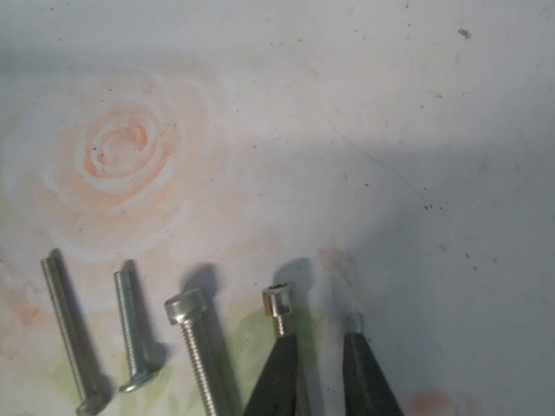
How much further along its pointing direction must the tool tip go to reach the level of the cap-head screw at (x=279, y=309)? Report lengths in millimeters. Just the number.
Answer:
16
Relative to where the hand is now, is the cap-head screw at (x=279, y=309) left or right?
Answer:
left
